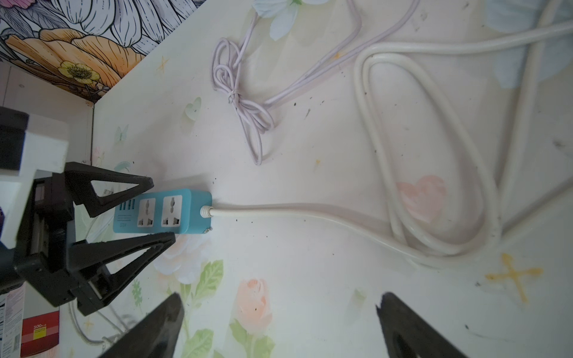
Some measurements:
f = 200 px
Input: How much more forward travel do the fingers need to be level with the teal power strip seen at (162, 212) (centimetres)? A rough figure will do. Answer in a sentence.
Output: The gripper's remaining advance to be level with the teal power strip seen at (162, 212) is 14 centimetres.
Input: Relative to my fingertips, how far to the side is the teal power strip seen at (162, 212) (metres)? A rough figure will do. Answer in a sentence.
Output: The left/right gap between the gripper fingers and the teal power strip seen at (162, 212) measures 0.14 metres left.
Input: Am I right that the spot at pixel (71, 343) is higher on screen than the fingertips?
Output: No.
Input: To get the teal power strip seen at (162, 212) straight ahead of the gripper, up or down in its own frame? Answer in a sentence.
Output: In gripper coordinates, the vertical direction toward the teal power strip seen at (162, 212) is down.
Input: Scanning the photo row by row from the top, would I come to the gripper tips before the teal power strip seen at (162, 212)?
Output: No.
